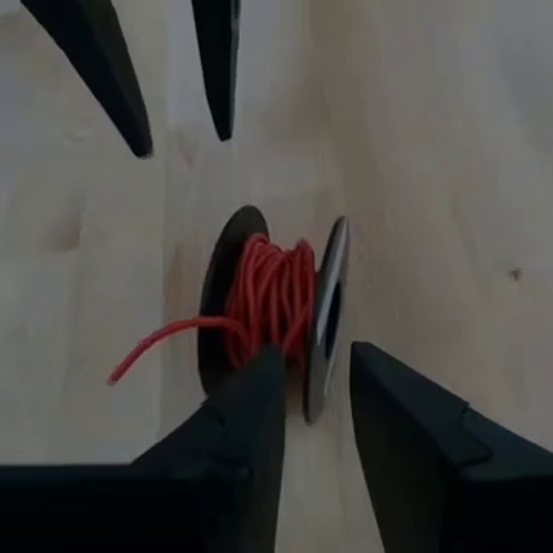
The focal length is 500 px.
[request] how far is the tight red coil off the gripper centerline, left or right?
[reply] 0.011 meters left
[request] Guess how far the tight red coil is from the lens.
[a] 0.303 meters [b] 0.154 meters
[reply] [b]
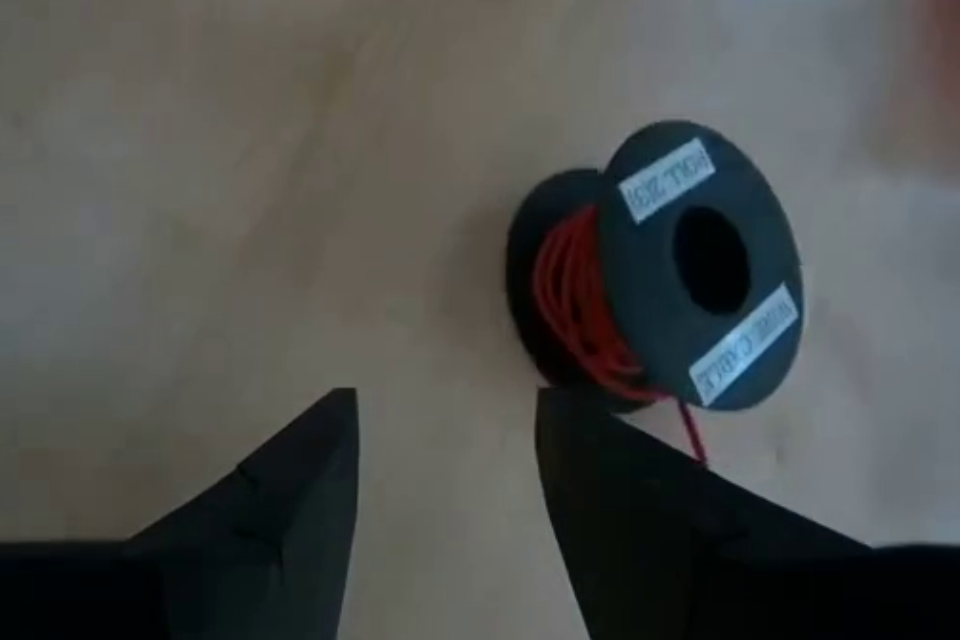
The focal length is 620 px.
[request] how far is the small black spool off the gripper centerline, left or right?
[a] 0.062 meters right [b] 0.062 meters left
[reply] [a]
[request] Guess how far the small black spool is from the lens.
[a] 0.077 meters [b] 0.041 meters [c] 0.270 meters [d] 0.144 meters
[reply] [d]
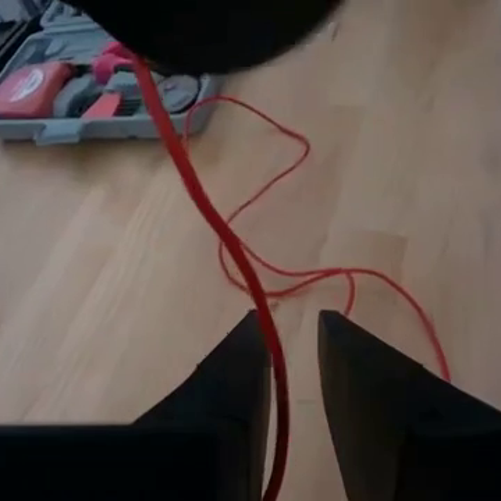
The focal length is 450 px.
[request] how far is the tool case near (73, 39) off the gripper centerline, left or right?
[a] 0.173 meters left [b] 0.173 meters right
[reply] [a]
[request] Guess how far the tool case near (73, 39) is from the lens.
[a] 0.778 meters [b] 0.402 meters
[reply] [b]
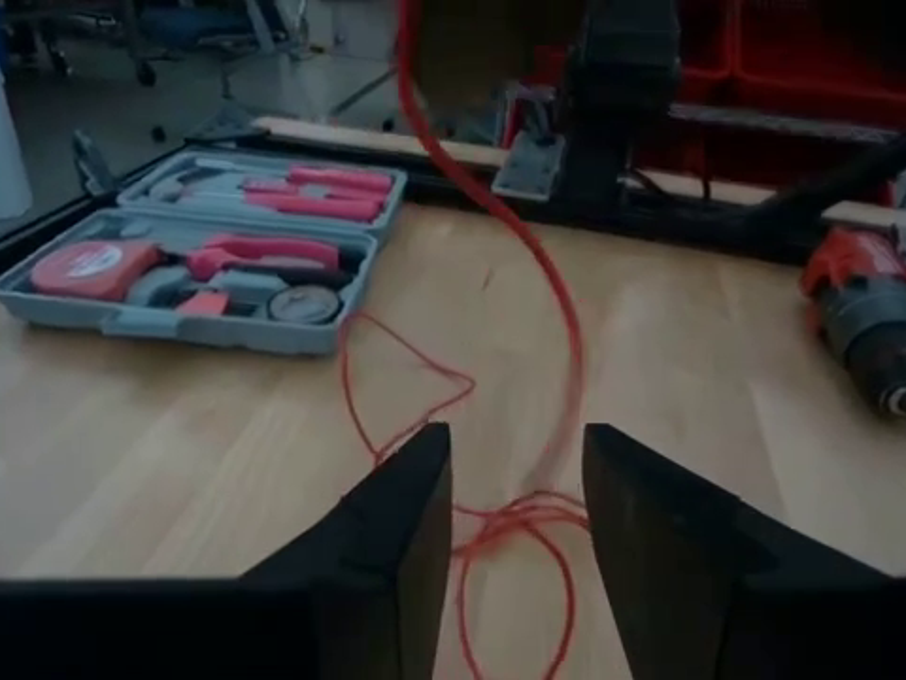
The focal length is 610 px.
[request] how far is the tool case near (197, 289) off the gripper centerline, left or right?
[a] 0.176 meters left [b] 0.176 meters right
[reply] [a]
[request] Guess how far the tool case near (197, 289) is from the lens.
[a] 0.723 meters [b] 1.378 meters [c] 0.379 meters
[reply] [c]
